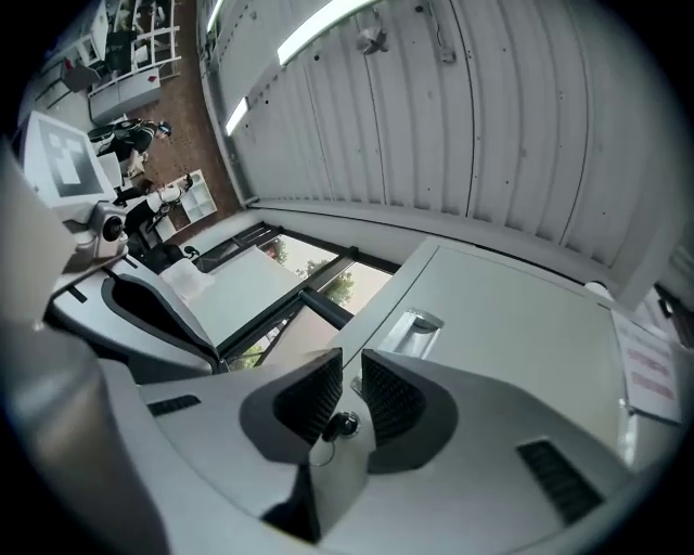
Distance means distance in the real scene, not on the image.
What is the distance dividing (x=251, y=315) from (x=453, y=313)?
153.2 cm

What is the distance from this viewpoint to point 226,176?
10.324 ft

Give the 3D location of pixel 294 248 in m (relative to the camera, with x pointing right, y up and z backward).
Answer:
(-0.775, 0.315, -2.190)

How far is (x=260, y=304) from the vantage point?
4.554 feet

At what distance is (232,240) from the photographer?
2.93m

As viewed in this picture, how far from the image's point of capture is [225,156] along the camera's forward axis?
2.84m

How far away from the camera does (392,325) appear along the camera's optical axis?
173mm

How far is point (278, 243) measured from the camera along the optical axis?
245.1 centimetres

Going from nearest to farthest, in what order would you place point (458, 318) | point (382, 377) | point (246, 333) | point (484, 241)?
point (382, 377) → point (458, 318) → point (484, 241) → point (246, 333)

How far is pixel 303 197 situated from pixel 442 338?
2.66 meters

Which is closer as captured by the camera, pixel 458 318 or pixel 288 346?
pixel 458 318

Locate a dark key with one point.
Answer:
[341, 426]

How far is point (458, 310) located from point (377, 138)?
5.048 feet

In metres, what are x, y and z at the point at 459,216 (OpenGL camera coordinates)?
(0.840, 0.429, -1.105)

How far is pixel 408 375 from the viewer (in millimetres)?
77

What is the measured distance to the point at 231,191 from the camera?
3382mm

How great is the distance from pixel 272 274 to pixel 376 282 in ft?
3.75

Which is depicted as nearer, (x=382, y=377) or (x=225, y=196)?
(x=382, y=377)
